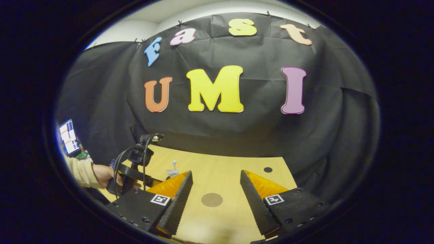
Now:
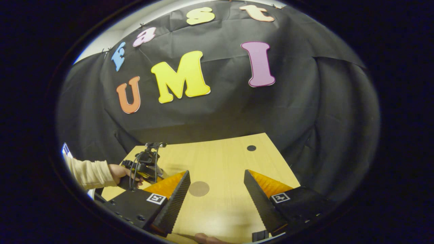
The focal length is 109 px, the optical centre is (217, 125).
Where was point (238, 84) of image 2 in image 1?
[270, 109]
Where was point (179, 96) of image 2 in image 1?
[211, 108]
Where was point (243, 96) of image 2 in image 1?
[273, 121]
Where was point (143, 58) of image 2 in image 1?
[179, 59]
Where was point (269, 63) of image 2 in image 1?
[303, 92]
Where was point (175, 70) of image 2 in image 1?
[212, 81]
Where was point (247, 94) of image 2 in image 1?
[277, 120]
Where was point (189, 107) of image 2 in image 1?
[218, 121]
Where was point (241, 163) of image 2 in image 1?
hidden
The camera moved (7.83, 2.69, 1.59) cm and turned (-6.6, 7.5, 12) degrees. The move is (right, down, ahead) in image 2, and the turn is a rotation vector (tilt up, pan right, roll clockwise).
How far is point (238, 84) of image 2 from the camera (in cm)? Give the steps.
Match in image 1: (270, 109)
Lens distortion: too large to triangulate
Depth by eye ≈ 56.0 cm
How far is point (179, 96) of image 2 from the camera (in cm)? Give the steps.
Match in image 1: (211, 108)
Lens distortion: too large to triangulate
Depth by eye ≈ 63.3 cm
